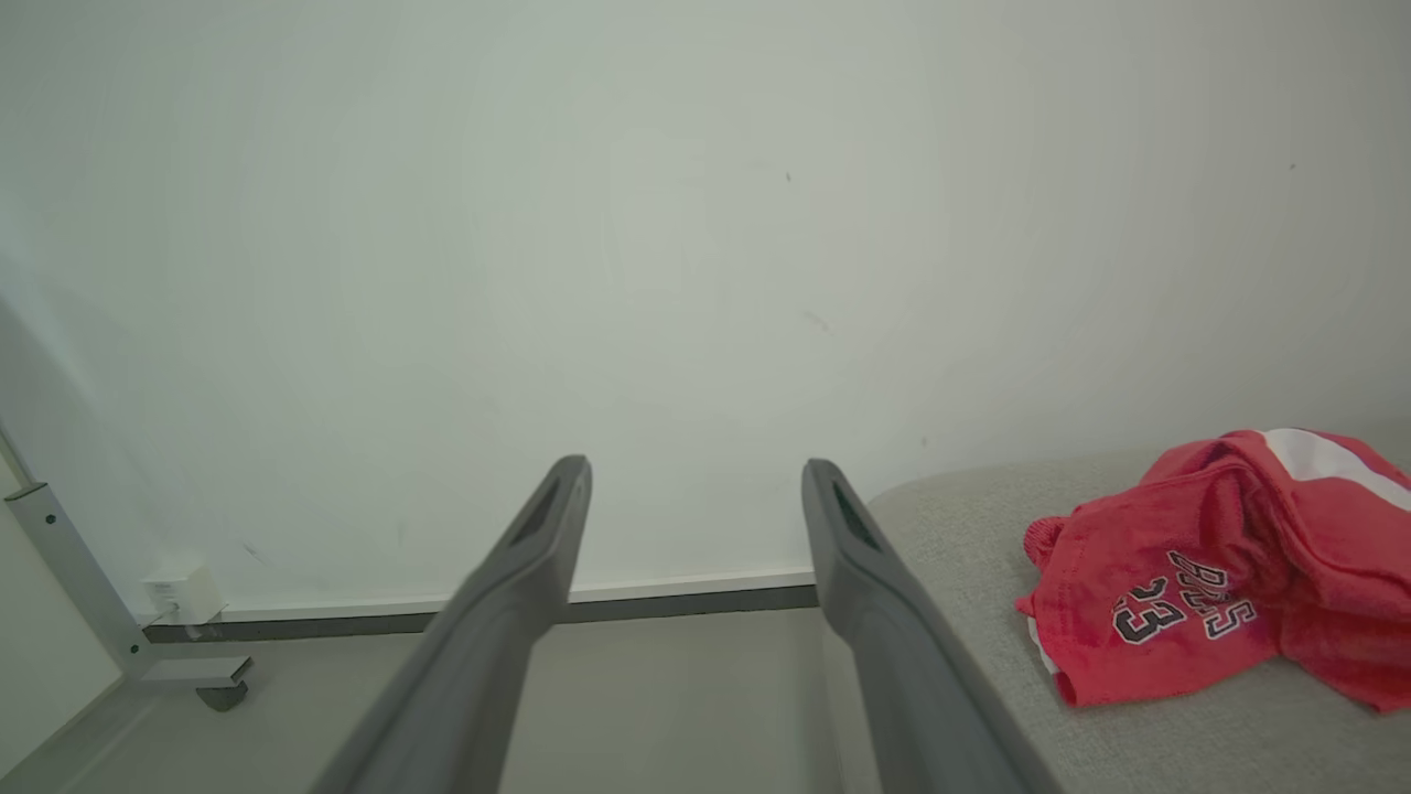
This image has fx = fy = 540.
the small white box seen at x=179, y=588 or the clothing seen at x=1227, y=566 in front ... the clothing
the small white box seen at x=179, y=588 grip opening ... 94 mm
